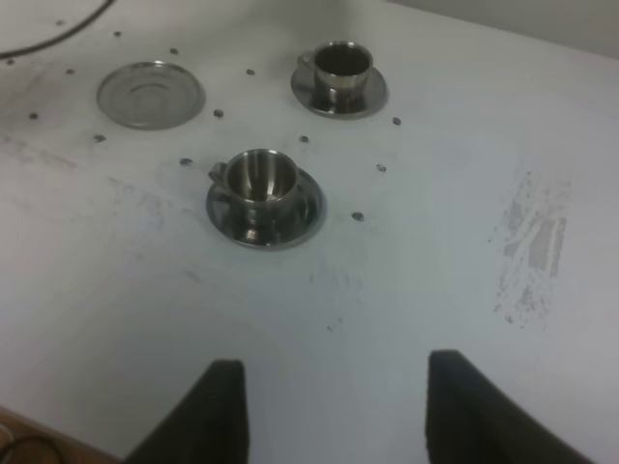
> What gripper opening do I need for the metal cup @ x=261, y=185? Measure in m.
0.060 meters
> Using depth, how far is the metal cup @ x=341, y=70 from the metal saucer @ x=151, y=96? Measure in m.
0.186 meters
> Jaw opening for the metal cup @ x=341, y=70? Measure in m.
0.059 meters
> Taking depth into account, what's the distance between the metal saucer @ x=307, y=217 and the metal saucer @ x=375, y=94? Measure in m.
0.181 meters
